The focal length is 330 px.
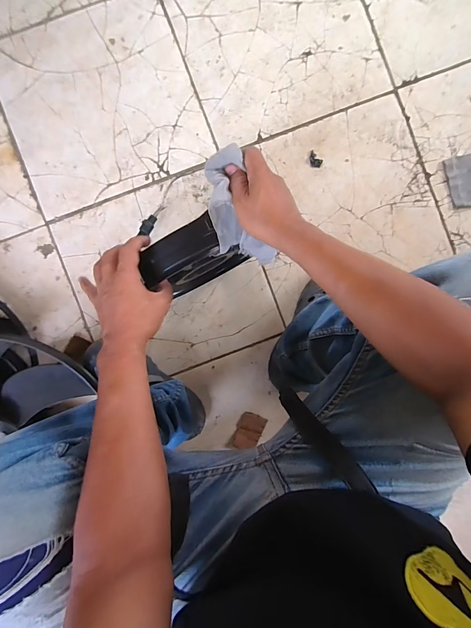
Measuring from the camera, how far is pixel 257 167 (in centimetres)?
37.9

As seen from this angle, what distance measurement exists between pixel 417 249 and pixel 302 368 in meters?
0.38

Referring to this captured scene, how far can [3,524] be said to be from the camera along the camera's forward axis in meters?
0.28

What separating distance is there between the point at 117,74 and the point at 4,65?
231 mm

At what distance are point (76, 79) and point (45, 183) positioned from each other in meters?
0.23

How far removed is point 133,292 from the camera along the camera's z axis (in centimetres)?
39.6

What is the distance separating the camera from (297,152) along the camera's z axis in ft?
2.30

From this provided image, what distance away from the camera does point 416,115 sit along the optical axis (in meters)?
0.70

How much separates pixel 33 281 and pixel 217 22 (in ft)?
2.20

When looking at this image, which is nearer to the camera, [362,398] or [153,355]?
[362,398]

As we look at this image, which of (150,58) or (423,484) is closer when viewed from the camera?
(423,484)

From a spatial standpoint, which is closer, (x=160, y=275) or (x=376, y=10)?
(x=160, y=275)

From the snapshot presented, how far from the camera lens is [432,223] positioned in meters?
0.71

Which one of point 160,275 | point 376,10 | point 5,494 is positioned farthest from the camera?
point 376,10

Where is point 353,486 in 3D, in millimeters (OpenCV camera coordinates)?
(123, 179, 341)

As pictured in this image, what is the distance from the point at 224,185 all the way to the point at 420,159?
1.814 feet

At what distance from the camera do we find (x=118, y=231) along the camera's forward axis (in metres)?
0.72

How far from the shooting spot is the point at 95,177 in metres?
0.70

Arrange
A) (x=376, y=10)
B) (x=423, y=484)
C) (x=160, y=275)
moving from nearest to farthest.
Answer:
(x=423, y=484) < (x=160, y=275) < (x=376, y=10)

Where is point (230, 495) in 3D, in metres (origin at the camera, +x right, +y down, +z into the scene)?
(-0.006, 0.200, 0.362)

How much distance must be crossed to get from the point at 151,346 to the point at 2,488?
0.43 m

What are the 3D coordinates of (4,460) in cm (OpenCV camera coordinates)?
(-23.3, 14.8, 33.1)

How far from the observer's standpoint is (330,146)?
70.2 centimetres
